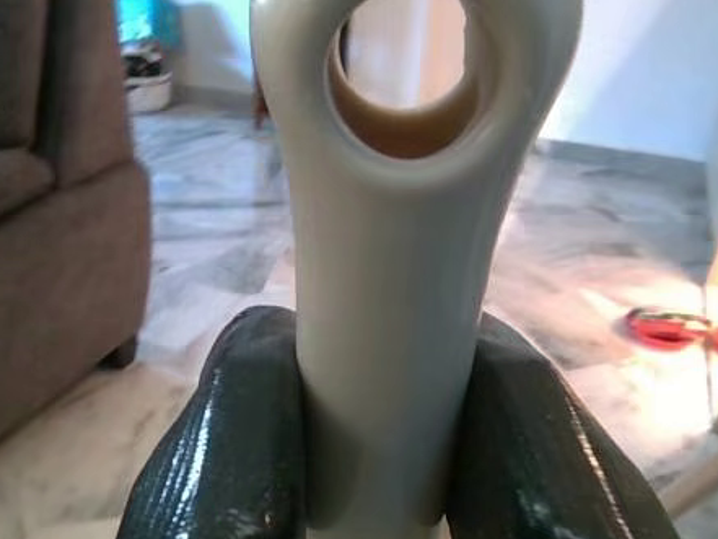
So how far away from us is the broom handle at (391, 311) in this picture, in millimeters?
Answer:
65mm
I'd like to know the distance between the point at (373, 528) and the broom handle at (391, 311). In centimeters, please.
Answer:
3.3cm
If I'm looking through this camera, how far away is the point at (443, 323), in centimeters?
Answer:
6.8cm
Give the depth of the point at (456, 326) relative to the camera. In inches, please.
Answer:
2.8in
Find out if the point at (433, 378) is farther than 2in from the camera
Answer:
yes
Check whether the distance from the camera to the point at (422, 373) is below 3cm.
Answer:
no
